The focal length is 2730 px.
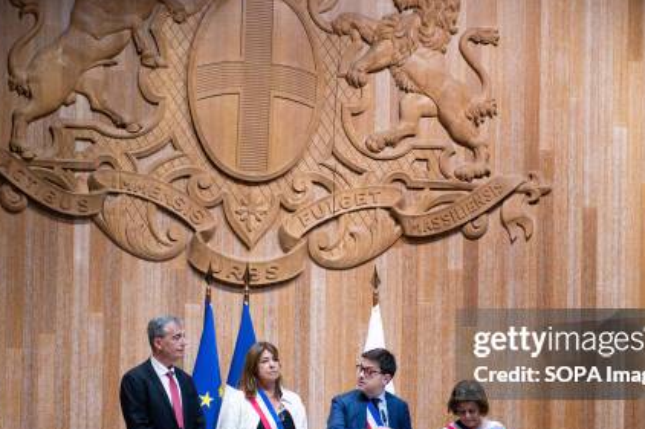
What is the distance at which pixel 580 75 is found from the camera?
53.6 feet

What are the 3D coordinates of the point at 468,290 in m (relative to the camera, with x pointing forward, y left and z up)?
(15.80, -0.84, -0.44)

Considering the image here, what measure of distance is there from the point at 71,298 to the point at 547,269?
9.53 feet

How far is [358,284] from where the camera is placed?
15.5 metres

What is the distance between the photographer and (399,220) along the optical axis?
15.6 m

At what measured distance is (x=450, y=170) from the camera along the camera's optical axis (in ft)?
52.0

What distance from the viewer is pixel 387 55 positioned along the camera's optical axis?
15.8 metres

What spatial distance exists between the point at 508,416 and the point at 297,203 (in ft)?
5.79

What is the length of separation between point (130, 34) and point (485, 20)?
7.35ft

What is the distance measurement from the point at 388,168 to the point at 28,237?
2.21m

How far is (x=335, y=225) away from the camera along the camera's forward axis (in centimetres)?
1557

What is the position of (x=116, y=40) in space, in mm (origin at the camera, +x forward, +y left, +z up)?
(15193, 1139, 966)

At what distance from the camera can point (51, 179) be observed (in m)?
14.9

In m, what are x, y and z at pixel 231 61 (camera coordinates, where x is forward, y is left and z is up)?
(15.41, 0.51, 0.86)

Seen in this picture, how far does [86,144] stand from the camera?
15102 millimetres

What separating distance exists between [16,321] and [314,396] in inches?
69.2

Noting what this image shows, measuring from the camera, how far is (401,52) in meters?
15.9

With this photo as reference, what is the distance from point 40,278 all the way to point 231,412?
3.82 meters
